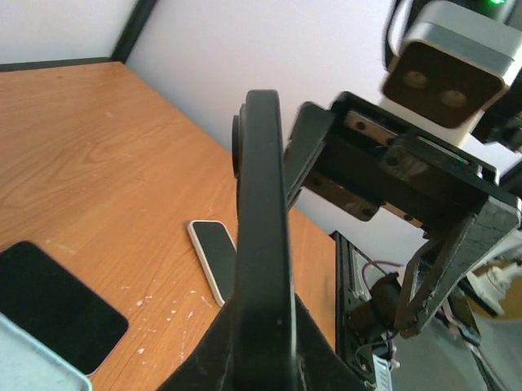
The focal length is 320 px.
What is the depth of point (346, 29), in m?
0.681
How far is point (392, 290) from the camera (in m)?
0.549
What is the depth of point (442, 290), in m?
0.143
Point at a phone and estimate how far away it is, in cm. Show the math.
Position in the image: (44, 299)
Edges: (31, 333), (75, 277)
Size in pixels = sqrt((75 - 31)**2 + (333 - 277)**2) = 71 px
Physical size ~ 6.5 cm
Distance = focal length * physical size / size in pixels = 320 * 6.5 / 71 = 29.3 cm
